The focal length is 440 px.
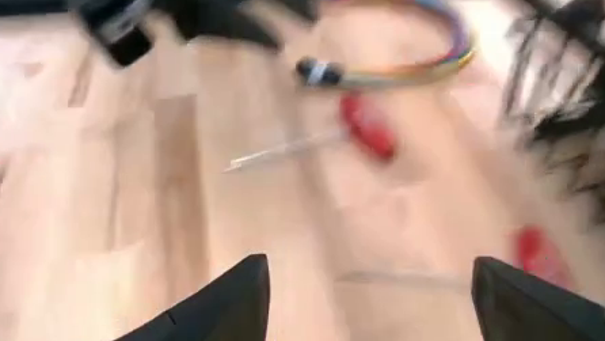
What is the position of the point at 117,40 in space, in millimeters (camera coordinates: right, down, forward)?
(-112, -79, 280)

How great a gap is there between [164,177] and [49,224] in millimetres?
77

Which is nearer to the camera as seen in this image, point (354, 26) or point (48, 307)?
point (48, 307)

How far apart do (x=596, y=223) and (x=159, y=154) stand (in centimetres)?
31.3

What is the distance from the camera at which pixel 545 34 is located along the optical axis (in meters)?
0.480

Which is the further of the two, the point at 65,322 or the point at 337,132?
the point at 337,132

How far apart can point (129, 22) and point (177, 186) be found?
10.7cm

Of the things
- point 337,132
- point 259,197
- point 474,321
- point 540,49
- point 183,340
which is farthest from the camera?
point 540,49

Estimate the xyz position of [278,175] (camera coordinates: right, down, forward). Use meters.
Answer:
(-0.016, 0.004, 0.317)

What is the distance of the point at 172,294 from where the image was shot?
247mm

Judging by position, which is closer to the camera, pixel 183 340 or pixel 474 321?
pixel 183 340

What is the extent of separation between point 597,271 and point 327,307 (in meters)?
0.168

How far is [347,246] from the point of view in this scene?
0.269 metres

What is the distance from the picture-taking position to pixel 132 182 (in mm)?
314

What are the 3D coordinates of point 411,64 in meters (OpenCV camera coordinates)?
(0.108, -0.103, 0.432)

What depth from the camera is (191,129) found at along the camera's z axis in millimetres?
358

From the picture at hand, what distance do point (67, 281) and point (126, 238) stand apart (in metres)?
0.040

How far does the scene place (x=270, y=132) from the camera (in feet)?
1.162

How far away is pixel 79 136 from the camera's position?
0.353 meters

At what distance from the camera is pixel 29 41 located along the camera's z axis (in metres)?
0.466

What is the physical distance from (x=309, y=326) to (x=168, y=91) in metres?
0.257

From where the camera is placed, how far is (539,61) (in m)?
0.436

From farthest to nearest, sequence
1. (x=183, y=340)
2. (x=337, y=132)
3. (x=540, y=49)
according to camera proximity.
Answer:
(x=540, y=49)
(x=337, y=132)
(x=183, y=340)
